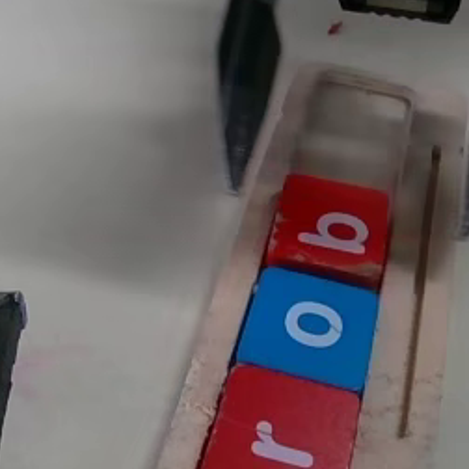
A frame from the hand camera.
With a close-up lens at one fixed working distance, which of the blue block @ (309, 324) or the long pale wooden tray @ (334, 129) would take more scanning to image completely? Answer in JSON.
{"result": "the long pale wooden tray"}
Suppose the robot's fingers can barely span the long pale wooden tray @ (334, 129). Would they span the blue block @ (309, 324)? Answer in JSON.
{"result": "yes"}
